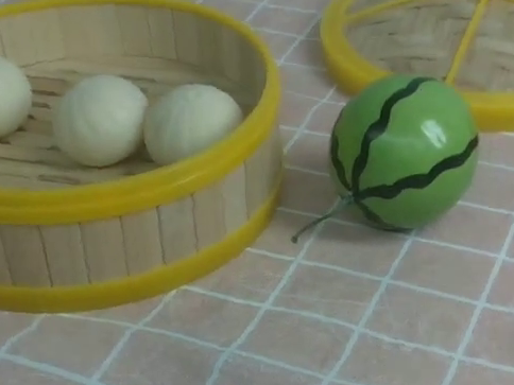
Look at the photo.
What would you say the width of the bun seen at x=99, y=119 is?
4.9 centimeters
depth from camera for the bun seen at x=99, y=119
49.1 centimeters
